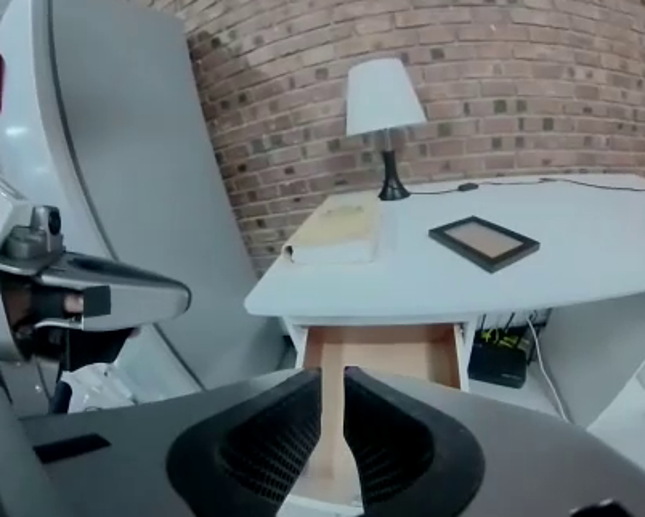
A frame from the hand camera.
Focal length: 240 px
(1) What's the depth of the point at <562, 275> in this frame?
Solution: 24.0 cm
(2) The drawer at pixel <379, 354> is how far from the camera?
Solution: 49.1 cm
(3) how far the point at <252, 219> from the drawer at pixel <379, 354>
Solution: 72.8 cm
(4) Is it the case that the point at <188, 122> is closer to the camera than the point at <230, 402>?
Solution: nope
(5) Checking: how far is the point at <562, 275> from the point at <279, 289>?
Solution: 41.3 cm
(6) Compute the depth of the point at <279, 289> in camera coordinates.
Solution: 38.2 cm
